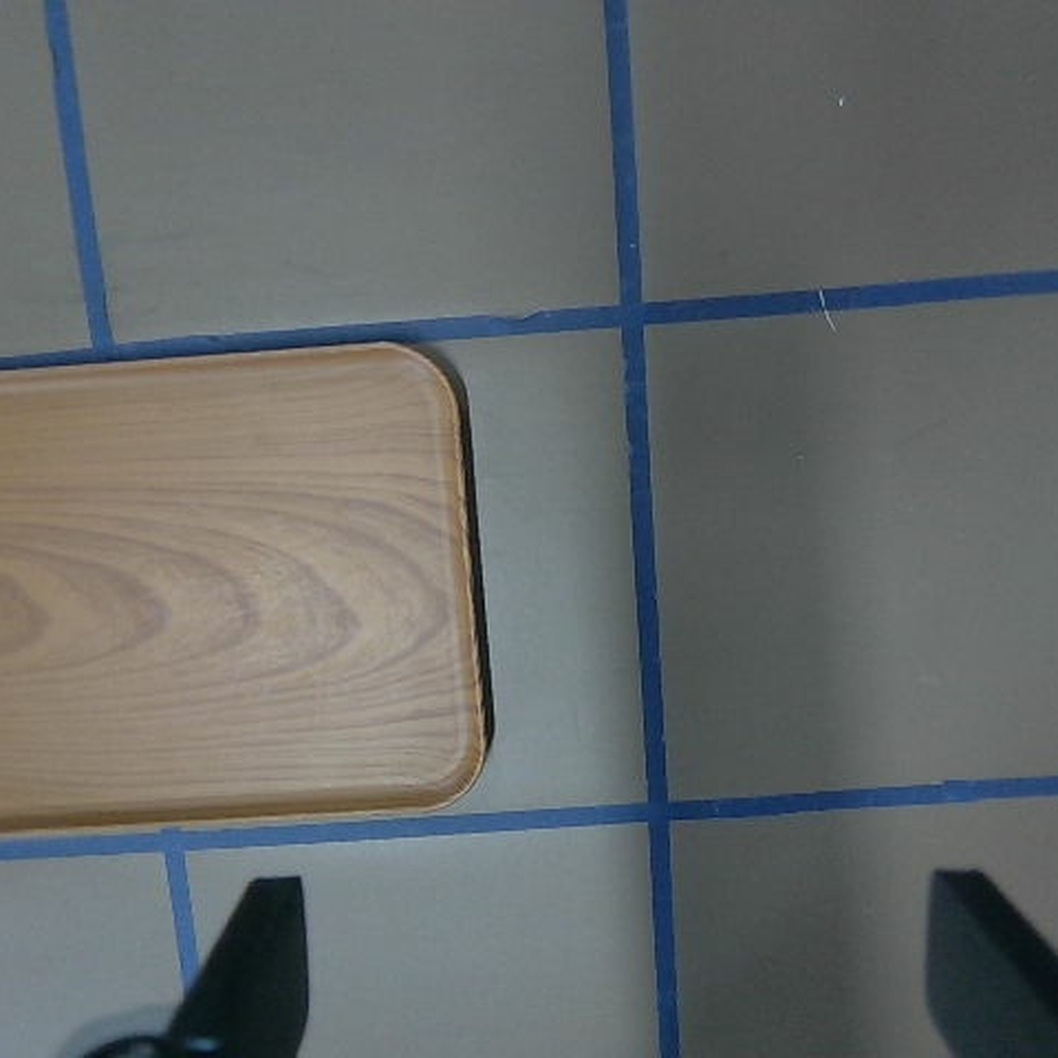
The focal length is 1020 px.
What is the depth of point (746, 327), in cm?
46.3
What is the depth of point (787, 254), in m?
0.457
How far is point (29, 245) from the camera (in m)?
0.462
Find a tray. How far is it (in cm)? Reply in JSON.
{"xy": [155, 589], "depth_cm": 48.7}
